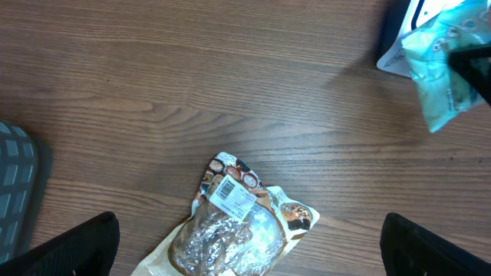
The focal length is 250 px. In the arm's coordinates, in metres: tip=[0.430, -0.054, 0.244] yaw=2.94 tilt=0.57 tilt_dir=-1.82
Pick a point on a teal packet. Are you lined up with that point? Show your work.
Teal packet: pixel (456, 30)
Going straight down, the gripper lands at: (240, 185)
Gap right in the picture ≈ 0.199 m
Gap up in the picture ≈ 0.152 m
Picture right, in the arm's axes = (cos(yaw), sin(yaw)) = (cos(2.94), sin(2.94)) = (-0.980, 0.200)
Picture up, in the arm's axes = (-sin(yaw), cos(yaw)) = (-0.200, -0.980)
Move = gap right * picture right + gap up * picture up = 0.199 * (-0.980, 0.200) + 0.152 * (-0.200, -0.980) = (-0.225, -0.109) m
Target = tip + move = (0.430, -0.054) + (-0.225, -0.109) = (0.205, -0.163) m
Length of the move = sqrt((-0.225)^2 + (-0.109)^2) = 0.250 m
Lined up (within 0.02 m)? 0.250 >= 0.02, so no
